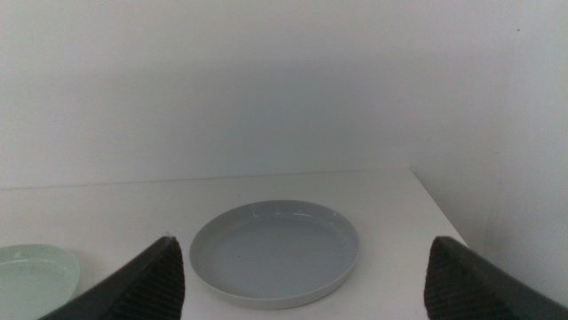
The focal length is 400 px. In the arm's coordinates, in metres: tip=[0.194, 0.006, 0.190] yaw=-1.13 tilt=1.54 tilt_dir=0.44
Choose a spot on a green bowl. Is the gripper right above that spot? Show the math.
Green bowl: at (32, 276)
Going straight down, the gripper lands: below the image
Error right in the image ≈ -0.284 m
Error up in the image ≈ 0.259 m
Image right, in the arm's axes = (cos(yaw), sin(yaw)) = (cos(-1.13), sin(-1.13)) = (0.427, -0.904)
Image up, in the arm's axes = (-sin(yaw), cos(yaw)) = (0.904, 0.427)
Move = error right * image right + error up * image up = -0.284 * (0.427, -0.904) + 0.259 * (0.904, 0.427) = (0.113, 0.367) m
New position = tip + move = (0.194, 0.006) + (0.113, 0.367) = (0.307, 0.373) m
Distance to move = sqrt(0.113^2 + 0.367^2) = 0.384 m
Lined up (within 0.02 m)? 0.384 >= 0.02, so no
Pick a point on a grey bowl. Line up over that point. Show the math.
Grey bowl: at (276, 252)
Going straight down, the gripper lands: below the image
Error right in the image ≈ -0.019 m
Error up in the image ≈ 0.288 m
Image right, in the arm's axes = (cos(yaw), sin(yaw)) = (cos(-1.13), sin(-1.13)) = (0.427, -0.904)
Image up, in the arm's axes = (-sin(yaw), cos(yaw)) = (0.904, 0.427)
Move = error right * image right + error up * image up = -0.019 * (0.427, -0.904) + 0.288 * (0.904, 0.427) = (0.252, 0.140) m
New position = tip + move = (0.194, 0.006) + (0.252, 0.140) = (0.446, 0.146) m
Distance to move = sqrt(0.252^2 + 0.140^2) = 0.288 m
Lined up already (within 0.02 m)? 0.288 >= 0.02, so no
